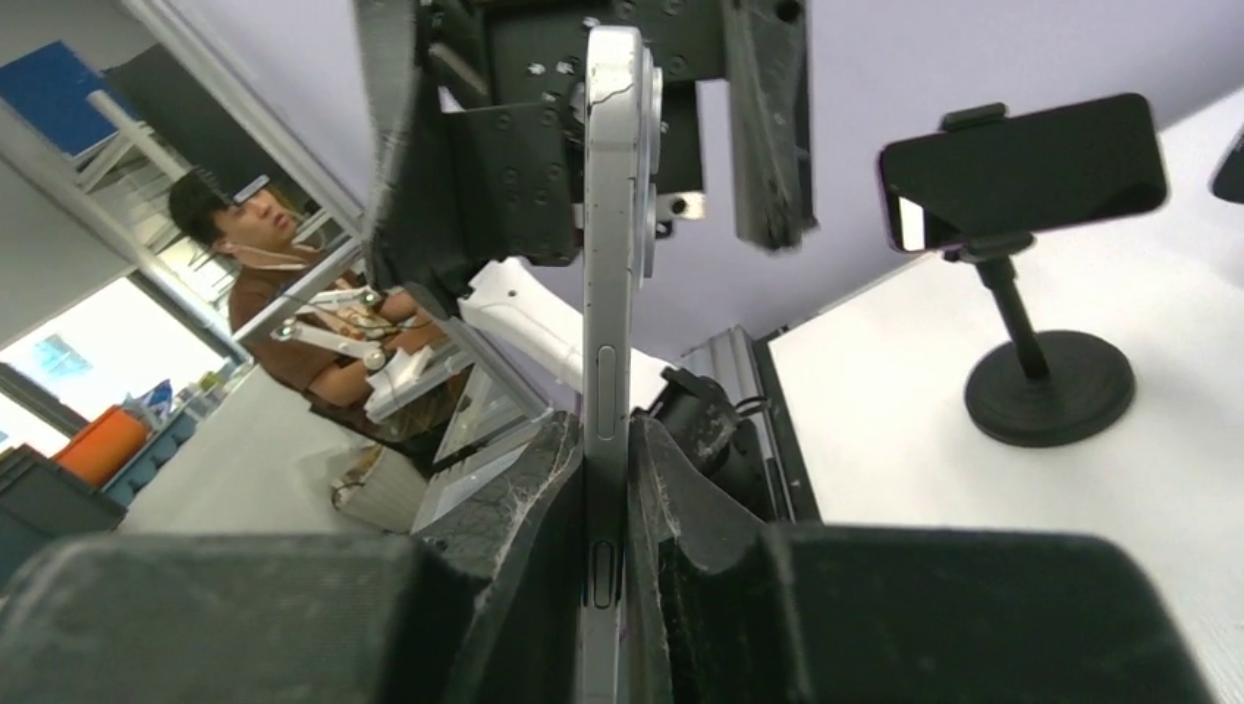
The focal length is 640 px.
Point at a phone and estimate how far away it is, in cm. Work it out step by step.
Position in the image: (1048, 169)
Endpoints: (1010, 118), (1033, 232)
Size in the image = sqrt((1033 - 1010)^2 + (232 - 118)^2) = 116 px
Real size ≈ 6.8 cm
Distance from the camera = focal length * real size / size in the image = 640 * 6.8 / 116 = 37.5 cm
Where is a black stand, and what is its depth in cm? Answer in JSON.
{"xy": [1051, 385], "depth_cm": 47.6}
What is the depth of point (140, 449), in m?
2.35
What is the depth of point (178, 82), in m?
0.84
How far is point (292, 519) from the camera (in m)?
2.58
